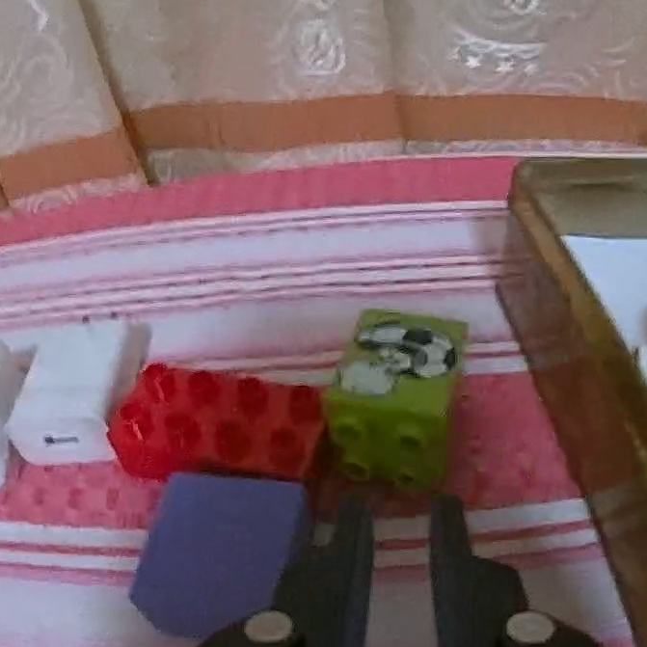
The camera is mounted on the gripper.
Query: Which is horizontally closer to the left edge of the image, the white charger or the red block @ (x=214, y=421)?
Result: the white charger
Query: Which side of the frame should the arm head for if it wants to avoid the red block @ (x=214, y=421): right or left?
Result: right
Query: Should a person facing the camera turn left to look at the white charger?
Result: no
